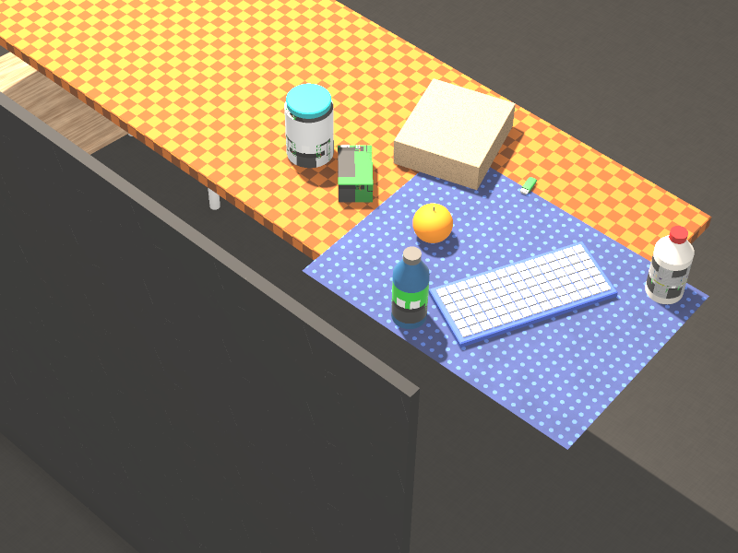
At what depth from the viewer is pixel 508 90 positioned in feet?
13.784

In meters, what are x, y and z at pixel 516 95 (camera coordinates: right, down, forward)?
(0.432, -0.532, 4.189)

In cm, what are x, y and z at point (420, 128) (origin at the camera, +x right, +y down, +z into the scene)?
(9.6, -27.7, 266.7)

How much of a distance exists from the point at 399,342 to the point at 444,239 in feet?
3.519

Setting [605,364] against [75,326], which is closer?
[605,364]

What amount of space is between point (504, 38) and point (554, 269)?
6.527 ft

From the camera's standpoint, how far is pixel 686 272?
7.948 ft

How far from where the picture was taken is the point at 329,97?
2.602 m

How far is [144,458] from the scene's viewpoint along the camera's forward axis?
2791mm

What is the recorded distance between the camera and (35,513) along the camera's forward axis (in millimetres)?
3250

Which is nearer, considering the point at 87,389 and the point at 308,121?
the point at 308,121

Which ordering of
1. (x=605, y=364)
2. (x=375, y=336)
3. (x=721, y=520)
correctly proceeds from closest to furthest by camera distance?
1. (x=605, y=364)
2. (x=721, y=520)
3. (x=375, y=336)

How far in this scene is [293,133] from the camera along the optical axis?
2618 mm

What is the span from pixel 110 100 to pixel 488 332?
3.017ft

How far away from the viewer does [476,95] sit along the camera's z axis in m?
2.729

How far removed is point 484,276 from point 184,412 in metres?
0.575

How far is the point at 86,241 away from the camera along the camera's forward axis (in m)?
2.354
